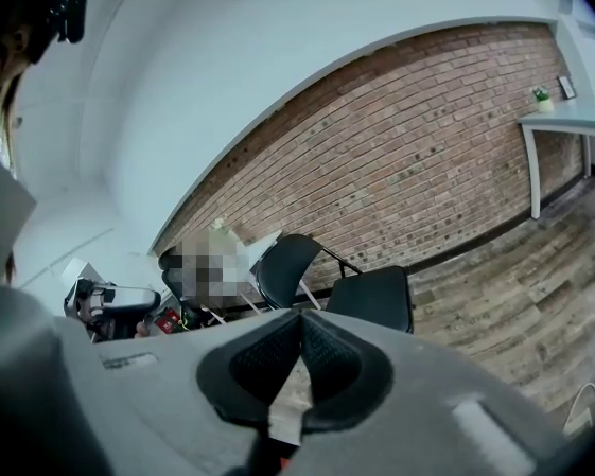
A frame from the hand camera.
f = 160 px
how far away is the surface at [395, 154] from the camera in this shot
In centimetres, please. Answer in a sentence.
The distance from the camera to the surface at [395, 154] is 74.4 centimetres.
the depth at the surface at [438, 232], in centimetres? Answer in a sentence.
The photo places the surface at [438, 232] at a depth of 85.8 centimetres.
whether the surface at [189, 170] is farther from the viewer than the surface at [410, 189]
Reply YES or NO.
YES
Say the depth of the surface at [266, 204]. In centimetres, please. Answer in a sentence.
The surface at [266, 204] lies at roughly 113.1 centimetres from the camera.
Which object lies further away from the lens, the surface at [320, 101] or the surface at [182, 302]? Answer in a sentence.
Of the two, the surface at [320, 101] and the surface at [182, 302], the farther is the surface at [182, 302].
